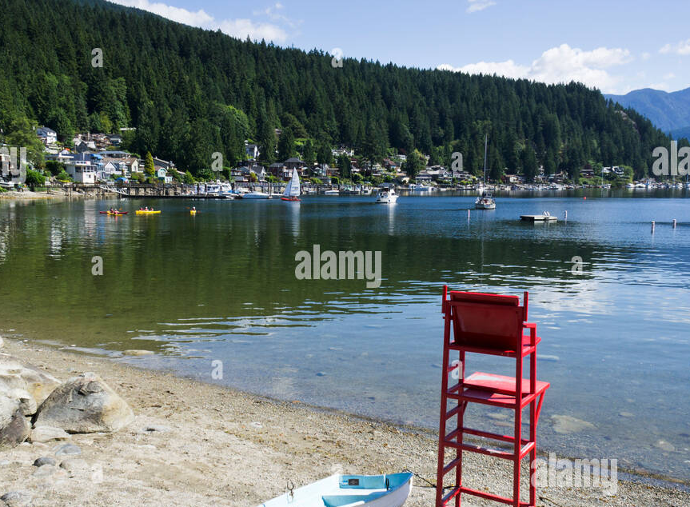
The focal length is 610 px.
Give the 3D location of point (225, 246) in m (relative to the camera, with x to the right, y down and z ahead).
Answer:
(-11.02, -0.56, 56.34)

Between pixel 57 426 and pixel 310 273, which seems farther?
pixel 310 273

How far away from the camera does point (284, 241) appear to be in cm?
6316

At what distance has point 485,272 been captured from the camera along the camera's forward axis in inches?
1706

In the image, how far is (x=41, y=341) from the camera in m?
20.8

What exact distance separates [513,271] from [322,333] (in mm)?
24884

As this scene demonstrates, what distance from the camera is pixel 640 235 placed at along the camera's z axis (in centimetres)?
7909

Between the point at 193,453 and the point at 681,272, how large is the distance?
1762 inches

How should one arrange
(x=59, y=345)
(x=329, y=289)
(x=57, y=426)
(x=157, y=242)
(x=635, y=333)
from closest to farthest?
(x=57, y=426), (x=59, y=345), (x=635, y=333), (x=329, y=289), (x=157, y=242)

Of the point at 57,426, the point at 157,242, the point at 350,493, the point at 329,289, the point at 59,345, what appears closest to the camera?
the point at 350,493

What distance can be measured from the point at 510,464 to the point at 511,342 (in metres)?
5.79

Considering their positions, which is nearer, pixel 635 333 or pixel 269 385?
pixel 269 385

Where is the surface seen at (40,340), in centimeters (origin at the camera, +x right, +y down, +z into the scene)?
(-1064, 304, 2093)

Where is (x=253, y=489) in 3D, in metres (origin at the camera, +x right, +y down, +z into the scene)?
(-1.50, 3.84, 9.59)

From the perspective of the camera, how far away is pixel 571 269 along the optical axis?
1824 inches

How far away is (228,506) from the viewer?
8870 millimetres

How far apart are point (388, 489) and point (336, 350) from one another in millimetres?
12643

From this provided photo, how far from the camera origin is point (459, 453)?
830 centimetres

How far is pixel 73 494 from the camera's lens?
8.89 metres

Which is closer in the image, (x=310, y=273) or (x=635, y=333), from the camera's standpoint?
(x=635, y=333)

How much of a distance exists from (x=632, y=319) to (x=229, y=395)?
20122mm

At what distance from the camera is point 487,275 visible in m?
41.7

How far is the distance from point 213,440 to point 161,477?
2.13m
